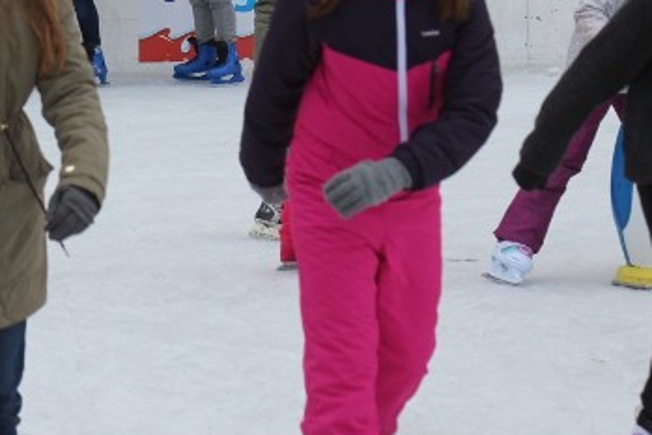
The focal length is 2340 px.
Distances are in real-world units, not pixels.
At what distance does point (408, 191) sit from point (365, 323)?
267mm

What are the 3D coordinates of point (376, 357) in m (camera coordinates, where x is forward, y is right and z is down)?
(4.57, 0.10, 0.27)

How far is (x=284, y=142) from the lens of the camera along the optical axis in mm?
4619

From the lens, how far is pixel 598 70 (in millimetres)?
4806

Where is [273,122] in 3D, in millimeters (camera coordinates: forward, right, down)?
(4600, -102, -187)

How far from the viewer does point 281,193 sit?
471 centimetres

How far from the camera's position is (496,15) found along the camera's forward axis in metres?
15.2

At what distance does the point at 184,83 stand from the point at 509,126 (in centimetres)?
287

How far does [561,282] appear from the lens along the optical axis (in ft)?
26.7

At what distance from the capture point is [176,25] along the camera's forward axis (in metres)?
14.9

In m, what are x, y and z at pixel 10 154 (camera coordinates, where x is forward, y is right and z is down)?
(4.25, -0.58, -0.11)

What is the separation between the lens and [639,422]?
496 cm

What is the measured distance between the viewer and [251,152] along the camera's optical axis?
4636mm

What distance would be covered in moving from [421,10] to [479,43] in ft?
0.44

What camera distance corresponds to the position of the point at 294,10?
454cm

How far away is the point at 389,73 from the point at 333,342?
1.73 ft

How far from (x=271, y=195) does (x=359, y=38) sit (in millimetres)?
397

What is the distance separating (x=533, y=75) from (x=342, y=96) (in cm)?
1038
